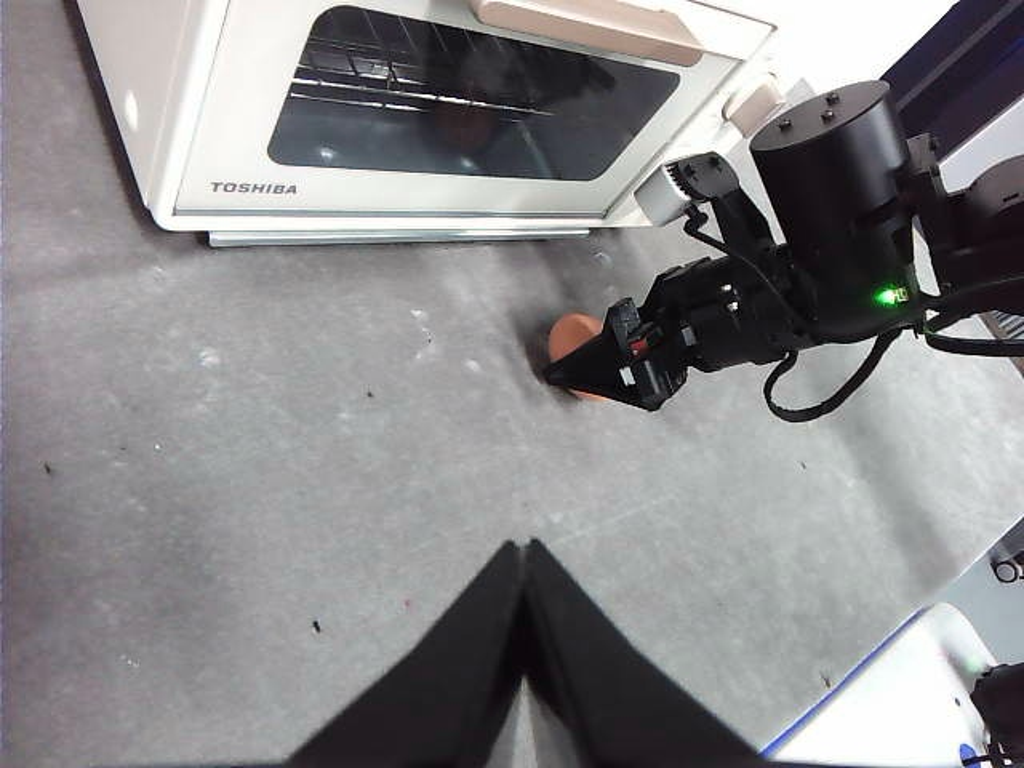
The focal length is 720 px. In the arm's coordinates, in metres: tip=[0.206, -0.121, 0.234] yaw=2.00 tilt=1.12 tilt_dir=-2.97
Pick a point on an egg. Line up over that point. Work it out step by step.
Egg: at (572, 336)
Going straight down, the gripper lands: below the picture
Error right in the picture ≈ 0.124 m
Error up in the picture ≈ 0.259 m
Picture right, in the arm's axes = (cos(yaw), sin(yaw)) = (cos(2.00), sin(2.00)) = (-0.416, 0.909)
Picture up, in the arm's axes = (-sin(yaw), cos(yaw)) = (-0.909, -0.416)
Move = error right × picture right + error up × picture up = 0.124 × (-0.416, 0.909) + 0.259 × (-0.909, -0.416) = (-0.287, 0.005) m
Target = tip + move = (0.206, -0.121) + (-0.287, 0.005) = (-0.081, -0.116) m
Length of the move = √((-0.287)² + 0.005²) = 0.287 m
Lined up before moving (within 0.02 m)? 0.287 ≥ 0.02, so no
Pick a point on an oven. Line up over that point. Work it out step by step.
Oven: at (210, 96)
Going straight down, the gripper lands: below the picture
Error right in the picture ≈ -0.095 m
Error up in the picture ≈ 0.215 m
Picture right, in the arm's axes = (cos(yaw), sin(yaw)) = (cos(2.00), sin(2.00)) = (-0.416, 0.909)
Picture up, in the arm's axes = (-sin(yaw), cos(yaw)) = (-0.909, -0.416)
Move = error right × picture right + error up × picture up = -0.095 × (-0.416, 0.909) + 0.215 × (-0.909, -0.416) = (-0.156, -0.176) m
Target = tip + move = (0.206, -0.121) + (-0.156, -0.176) = (0.050, -0.297) m
Length of the move = √((-0.156)² + (-0.176)²) = 0.235 m
Lined up before moving (within 0.02 m)? 0.235 ≥ 0.02, so no
